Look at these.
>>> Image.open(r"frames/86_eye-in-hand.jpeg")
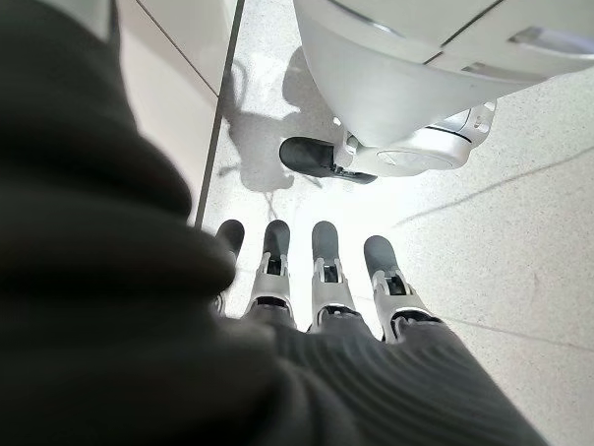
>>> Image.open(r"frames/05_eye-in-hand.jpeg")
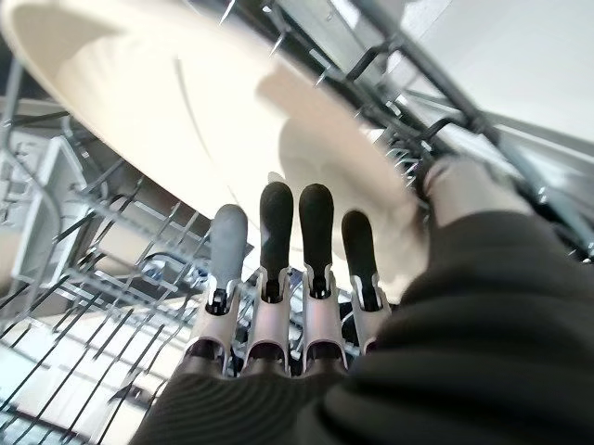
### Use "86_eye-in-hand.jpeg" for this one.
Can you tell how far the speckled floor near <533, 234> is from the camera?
56.1 cm.

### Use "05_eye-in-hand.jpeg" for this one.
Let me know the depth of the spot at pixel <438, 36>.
36.7 cm.

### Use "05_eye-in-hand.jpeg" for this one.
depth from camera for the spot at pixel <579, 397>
3.7 cm.

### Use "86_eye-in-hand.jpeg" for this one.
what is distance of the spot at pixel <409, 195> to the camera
54.4 cm.

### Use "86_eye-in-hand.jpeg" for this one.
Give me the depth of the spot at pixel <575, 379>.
57.8 cm.

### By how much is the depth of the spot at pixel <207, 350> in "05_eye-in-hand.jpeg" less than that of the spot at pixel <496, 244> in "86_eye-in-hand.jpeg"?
47.0 cm.

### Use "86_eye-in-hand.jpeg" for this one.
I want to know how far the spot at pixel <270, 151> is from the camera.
54.0 cm.

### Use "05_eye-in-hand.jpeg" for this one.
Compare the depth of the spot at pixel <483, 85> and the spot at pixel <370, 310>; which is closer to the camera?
The spot at pixel <370, 310>.

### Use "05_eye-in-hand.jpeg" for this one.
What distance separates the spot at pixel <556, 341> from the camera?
4.2 cm.

